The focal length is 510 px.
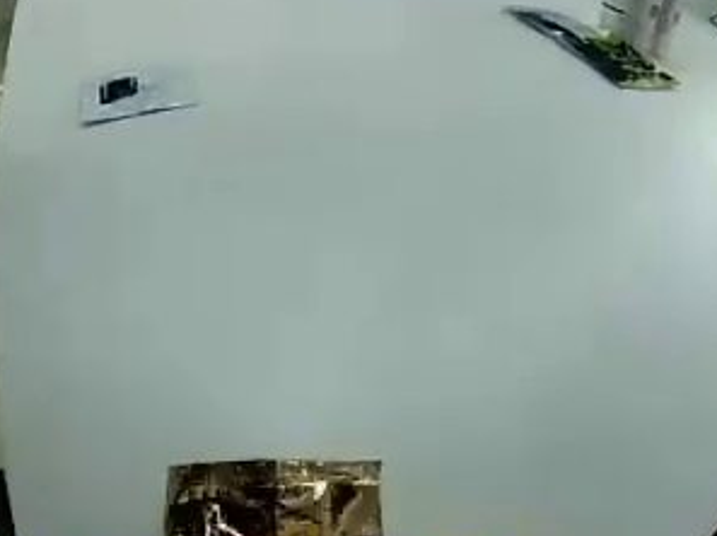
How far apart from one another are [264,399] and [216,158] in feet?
0.39

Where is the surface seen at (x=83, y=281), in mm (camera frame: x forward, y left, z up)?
(158, 94, -3)

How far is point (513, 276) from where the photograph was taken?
188 mm

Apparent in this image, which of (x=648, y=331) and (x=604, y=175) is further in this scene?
(x=604, y=175)

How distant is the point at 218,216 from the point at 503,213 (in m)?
0.12

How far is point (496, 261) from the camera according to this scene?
0.629 feet

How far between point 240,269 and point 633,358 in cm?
14.8

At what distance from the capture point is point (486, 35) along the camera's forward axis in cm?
37.3

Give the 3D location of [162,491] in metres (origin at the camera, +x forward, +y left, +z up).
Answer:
(0.115, 0.049, -0.057)

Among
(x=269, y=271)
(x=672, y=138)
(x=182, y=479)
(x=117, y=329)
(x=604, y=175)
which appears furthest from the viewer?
(x=672, y=138)

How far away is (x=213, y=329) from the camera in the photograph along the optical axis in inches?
5.99

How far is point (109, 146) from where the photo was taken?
0.21 m

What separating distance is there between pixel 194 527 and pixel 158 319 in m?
0.07

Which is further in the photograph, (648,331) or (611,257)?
(611,257)

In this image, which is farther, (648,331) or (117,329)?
(648,331)

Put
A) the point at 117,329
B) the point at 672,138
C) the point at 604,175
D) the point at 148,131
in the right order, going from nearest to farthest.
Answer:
the point at 117,329, the point at 148,131, the point at 604,175, the point at 672,138

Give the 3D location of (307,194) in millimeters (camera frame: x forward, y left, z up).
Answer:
(202, 20, 30)

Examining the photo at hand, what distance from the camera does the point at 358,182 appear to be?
212 millimetres

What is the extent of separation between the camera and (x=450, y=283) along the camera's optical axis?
0.18 meters

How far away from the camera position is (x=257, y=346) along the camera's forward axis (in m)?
0.15

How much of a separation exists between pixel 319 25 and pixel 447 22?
110 mm

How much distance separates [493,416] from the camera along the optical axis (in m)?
0.15

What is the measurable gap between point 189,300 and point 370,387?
6.5 cm
